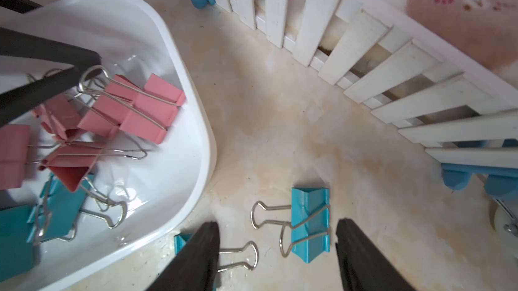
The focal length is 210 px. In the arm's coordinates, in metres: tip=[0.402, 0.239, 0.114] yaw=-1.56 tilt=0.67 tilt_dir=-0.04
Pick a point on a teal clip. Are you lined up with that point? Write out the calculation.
Teal clip: at (309, 225)
Spot straight below the gripper: (270, 201)
Gap right in the image ≈ 0.031 m
Gap up in the image ≈ -0.015 m
Image right, in the arm's axes = (cos(yaw), sin(yaw)) = (cos(-1.56), sin(-1.56)) = (0.011, -1.000)
Image up, in the arm's axes = (-sin(yaw), cos(yaw)) = (1.000, 0.011)
Move = gap right * image right + gap up * image up = 0.031 * (0.011, -1.000) + (-0.015) * (1.000, 0.011) = (-0.015, -0.031) m
Target = tip + move = (0.402, 0.239) + (-0.015, -0.031) = (0.387, 0.208) m
Length of the move = sqrt((-0.015)^2 + (-0.031)^2) = 0.034 m
Lined up (within 0.02 m)? 0.034 >= 0.02, so no
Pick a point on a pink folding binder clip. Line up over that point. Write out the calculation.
Pink folding binder clip: at (61, 117)
Spot straight below the gripper: (270, 201)
Gap right in the image ≈ -0.178 m
Gap up in the image ≈ 0.065 m
Image right, in the arm's axes = (cos(yaw), sin(yaw)) = (cos(-1.56), sin(-1.56)) = (0.011, -1.000)
Image up, in the arm's axes = (-sin(yaw), cos(yaw)) = (1.000, 0.011)
Move = gap right * image right + gap up * image up = -0.178 * (0.011, -1.000) + 0.065 * (1.000, 0.011) = (0.063, 0.179) m
Target = tip + move = (0.402, 0.239) + (0.063, 0.179) = (0.465, 0.418) m
Length of the move = sqrt(0.063^2 + 0.179^2) = 0.190 m
Already lined up (within 0.02 m)? 0.190 >= 0.02, so no
